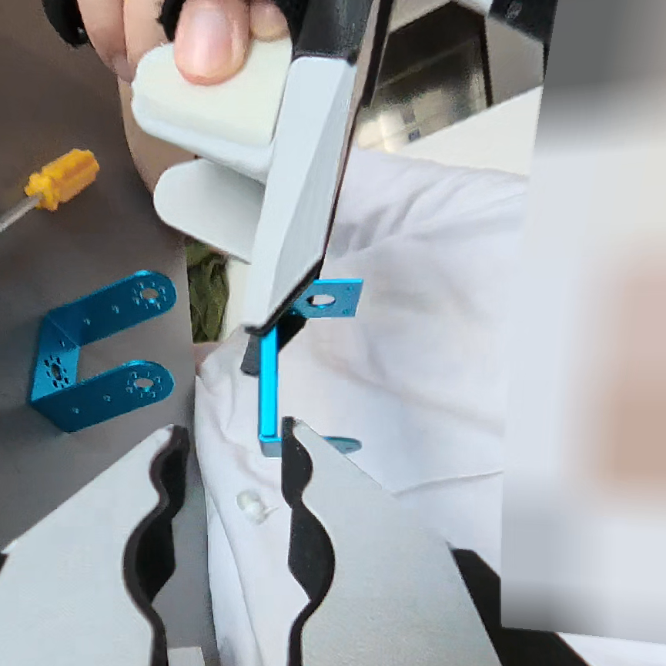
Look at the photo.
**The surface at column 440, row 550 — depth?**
9cm

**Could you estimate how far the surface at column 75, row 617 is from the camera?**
7cm

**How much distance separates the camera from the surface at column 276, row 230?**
16cm

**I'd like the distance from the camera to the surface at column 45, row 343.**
28cm

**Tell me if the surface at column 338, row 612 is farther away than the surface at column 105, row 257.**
nope

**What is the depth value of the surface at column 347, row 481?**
11cm

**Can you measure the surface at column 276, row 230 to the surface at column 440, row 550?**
9cm

